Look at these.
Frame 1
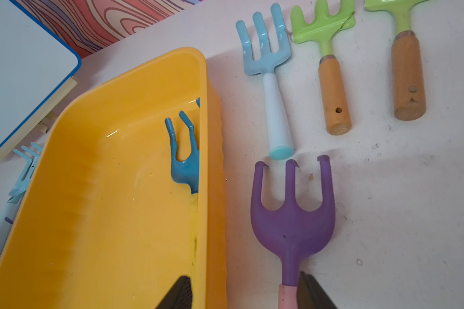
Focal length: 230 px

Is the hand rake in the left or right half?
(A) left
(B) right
(B)
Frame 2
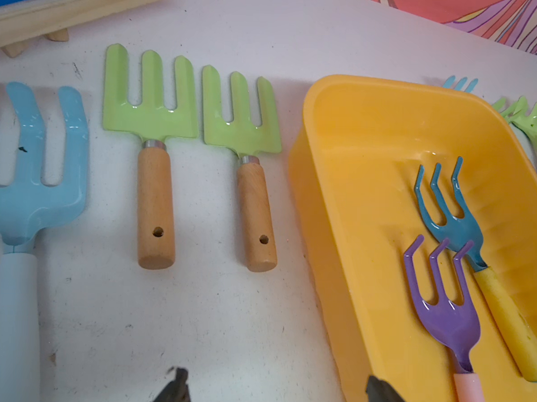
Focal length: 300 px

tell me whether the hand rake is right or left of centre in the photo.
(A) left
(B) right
(A)
